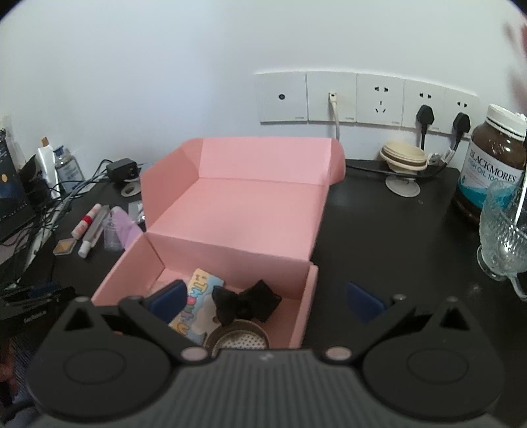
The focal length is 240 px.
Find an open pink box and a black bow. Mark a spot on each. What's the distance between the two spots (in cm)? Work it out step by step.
Open pink box: at (237, 211), depth ~ 23.9 cm
Black bow: at (245, 303), depth ~ 19.5 cm
Offset across the image ~ 7.9 cm
Depth offset = 23.9 - 19.5 = 4.4 cm
Straight-line distance = sqrt(offset across the image**2 + depth offset**2) = sqrt(7.9**2 + 4.4**2) = 9.0 cm
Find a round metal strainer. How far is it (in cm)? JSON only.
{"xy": [239, 337], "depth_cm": 18.6}
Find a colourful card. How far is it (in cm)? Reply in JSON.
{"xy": [198, 306], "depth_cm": 20.0}
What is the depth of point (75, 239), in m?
0.318
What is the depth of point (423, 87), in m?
0.300
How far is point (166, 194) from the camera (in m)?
0.248
